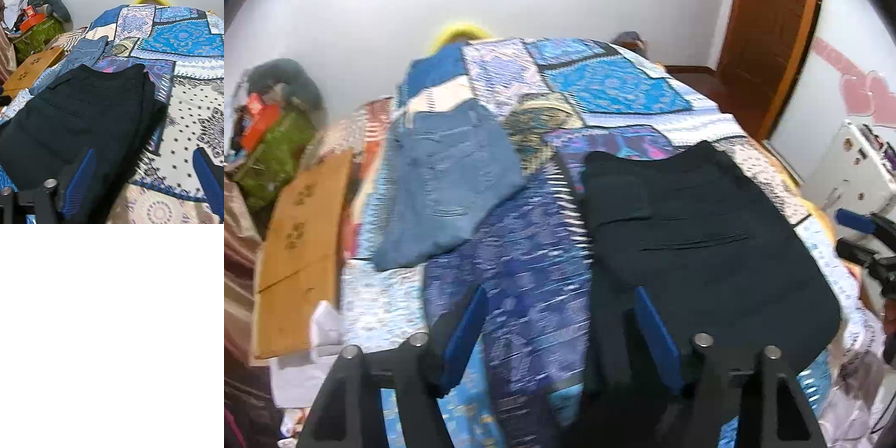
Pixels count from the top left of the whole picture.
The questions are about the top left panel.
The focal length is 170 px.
Query: Out of point (138, 77) and point (87, 15), which is closer in?
Result: Closer: point (138, 77)
Query: Can you tell how far point (202, 130) is from the camera? Round it.
Result: Approximately 24 cm.
Query: which one is more distant point (164, 143) or point (96, 79)
Result: Probably point (96, 79).
Query: Along the viewing direction, how far away is point (95, 93)? Round it.
Result: The depth is 27 cm.
